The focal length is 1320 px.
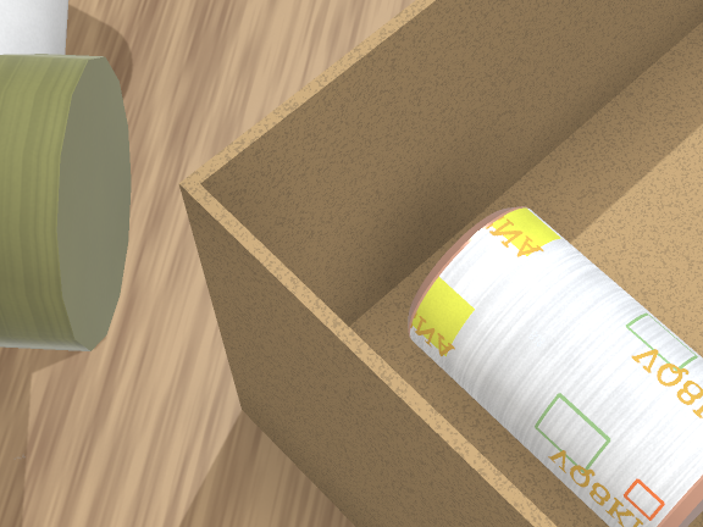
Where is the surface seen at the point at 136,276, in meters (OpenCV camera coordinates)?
(-0.087, 0.005, 0.538)

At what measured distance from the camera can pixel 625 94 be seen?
1.868 ft

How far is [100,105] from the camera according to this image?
319 mm

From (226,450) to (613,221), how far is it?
18.3cm

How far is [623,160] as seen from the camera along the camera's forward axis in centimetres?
55.4

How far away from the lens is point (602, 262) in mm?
532

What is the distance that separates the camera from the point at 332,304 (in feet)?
1.614

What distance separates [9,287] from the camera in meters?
0.292

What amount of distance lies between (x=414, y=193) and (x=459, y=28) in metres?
0.082

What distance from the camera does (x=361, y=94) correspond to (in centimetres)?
39.3

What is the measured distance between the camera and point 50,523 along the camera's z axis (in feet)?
1.612

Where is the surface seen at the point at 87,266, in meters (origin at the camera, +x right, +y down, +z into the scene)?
(-0.062, 0.001, 0.313)

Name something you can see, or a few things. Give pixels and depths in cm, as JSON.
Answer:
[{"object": "can", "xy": [585, 377], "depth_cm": 44.1}]

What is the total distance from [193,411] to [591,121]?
0.209 metres
